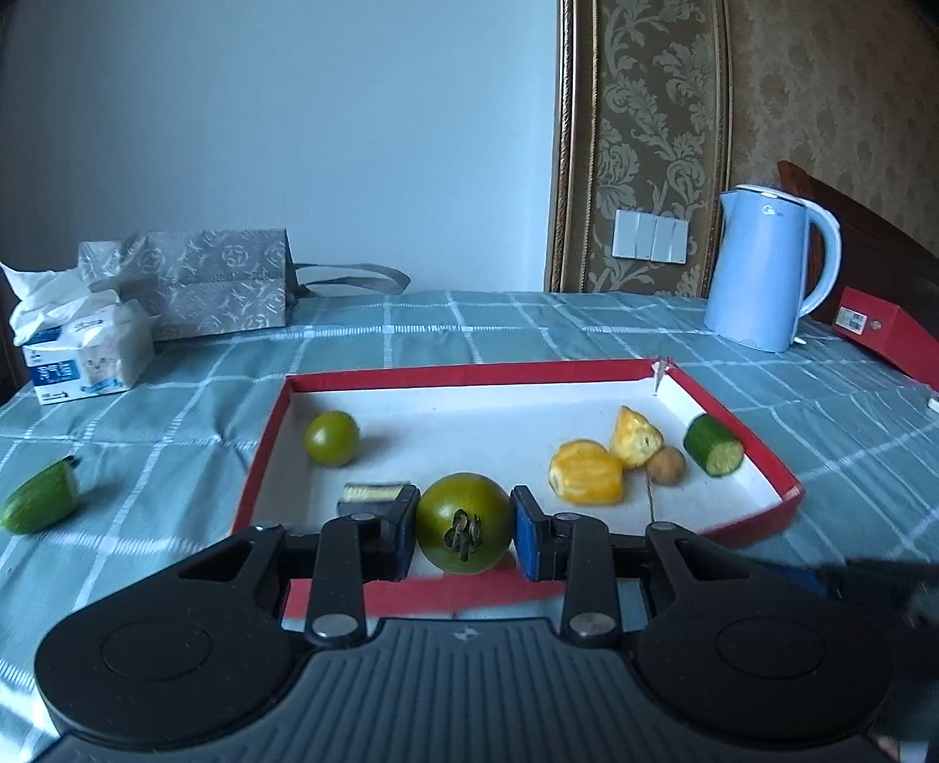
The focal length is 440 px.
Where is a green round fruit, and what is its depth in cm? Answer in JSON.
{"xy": [464, 523], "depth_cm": 12.3}
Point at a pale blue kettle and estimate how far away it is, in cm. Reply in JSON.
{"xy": [757, 306], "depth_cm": 51.6}
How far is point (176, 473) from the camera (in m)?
0.25
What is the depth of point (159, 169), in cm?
58.3
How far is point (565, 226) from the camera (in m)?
0.71
